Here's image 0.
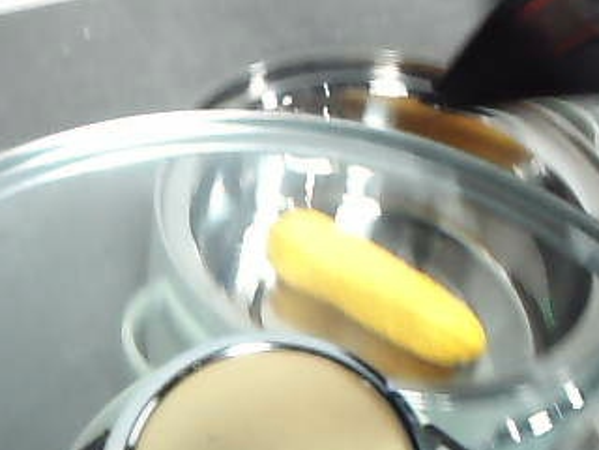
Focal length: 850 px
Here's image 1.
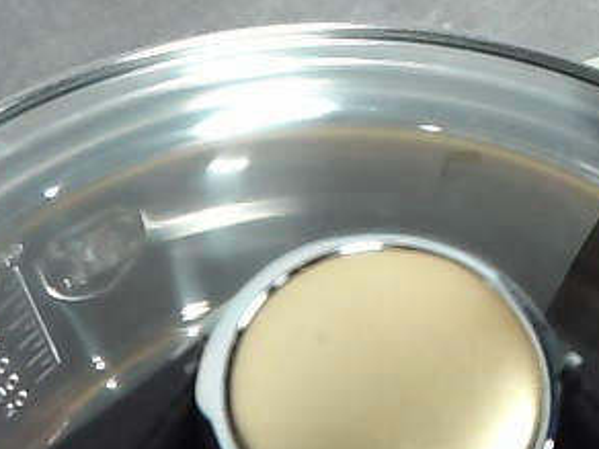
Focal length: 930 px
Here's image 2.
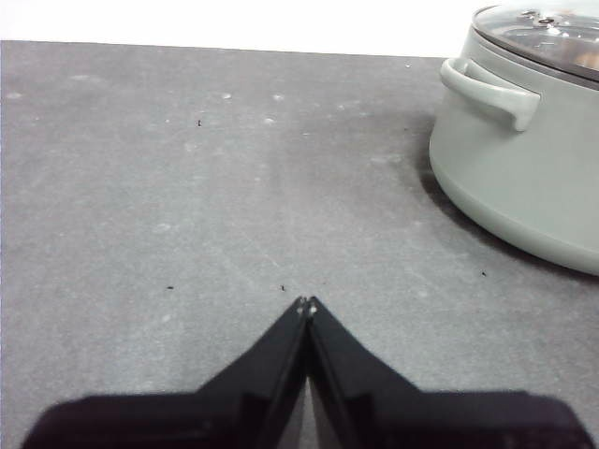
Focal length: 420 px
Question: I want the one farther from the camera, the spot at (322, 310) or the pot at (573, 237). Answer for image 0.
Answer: spot at (322, 310)

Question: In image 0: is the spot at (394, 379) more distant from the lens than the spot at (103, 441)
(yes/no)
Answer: yes

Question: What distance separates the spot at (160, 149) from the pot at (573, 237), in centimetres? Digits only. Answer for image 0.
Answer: 9.8

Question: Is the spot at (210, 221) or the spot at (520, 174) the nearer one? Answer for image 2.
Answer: spot at (520, 174)

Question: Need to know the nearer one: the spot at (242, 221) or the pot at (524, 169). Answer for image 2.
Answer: pot at (524, 169)

